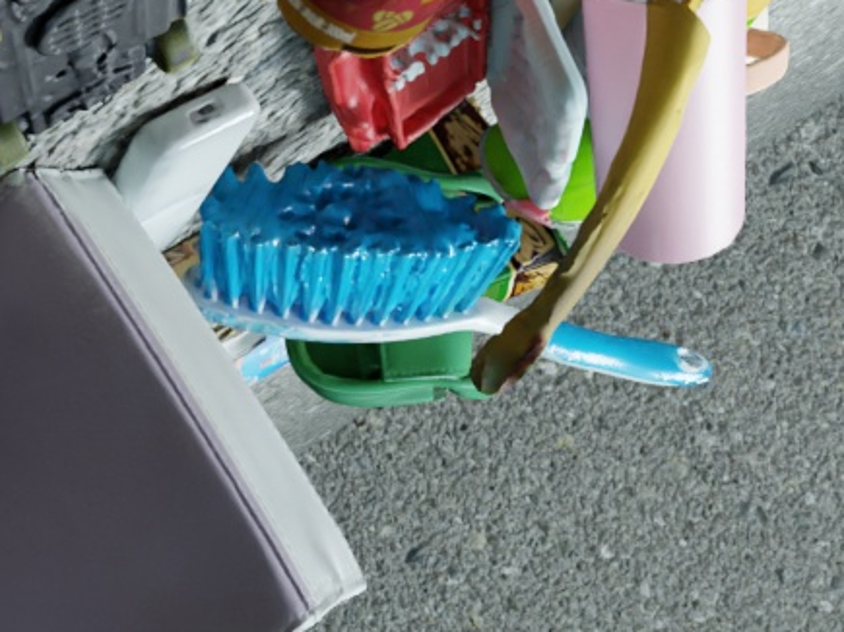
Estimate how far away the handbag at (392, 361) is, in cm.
94.8
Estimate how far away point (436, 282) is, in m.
0.847
